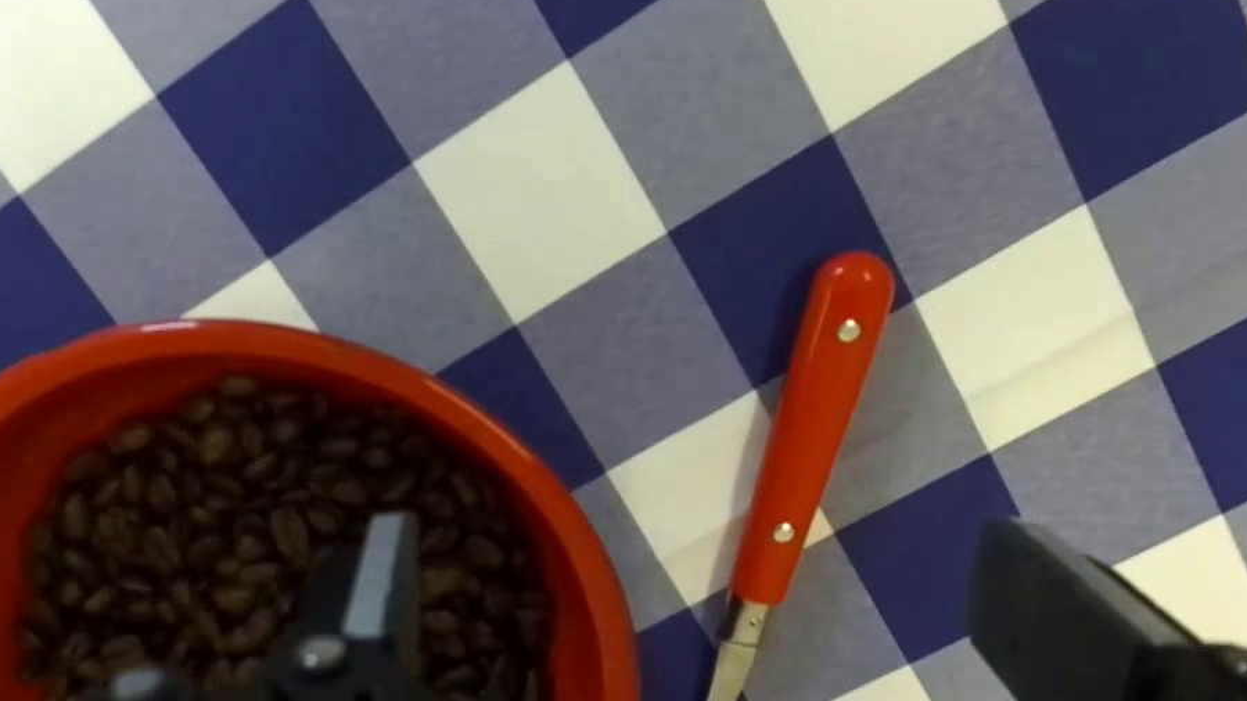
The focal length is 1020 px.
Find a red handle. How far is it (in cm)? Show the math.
Pixel: (852, 287)
Opposite edges: (750, 600), (865, 253)
Span in pixels = √((865 − 750)² + (600 − 253)²) = 366 px
Actual span ≈ 8.9 cm
Distance from the camera = focal length × actual span / span in pixels = 1020 × 8.9 / 366 = 24.8 cm
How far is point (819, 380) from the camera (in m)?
0.236
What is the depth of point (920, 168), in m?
0.231
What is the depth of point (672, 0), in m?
0.221
